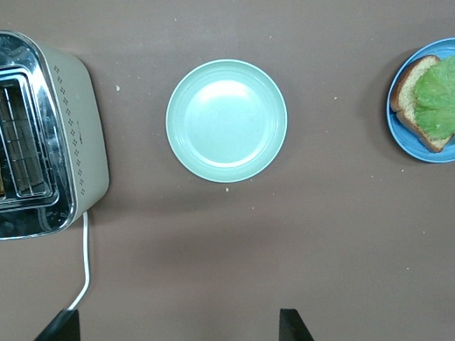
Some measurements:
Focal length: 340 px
Counting only the direction the gripper points, the toaster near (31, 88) is ahead of the jaw tips by 0.240 m.
In the gripper's frame, the toaster sits relative to its pointing line, up or down, at 0.157 m up.
For the fingers to line up with the toaster, the hand should shift 0.188 m left.
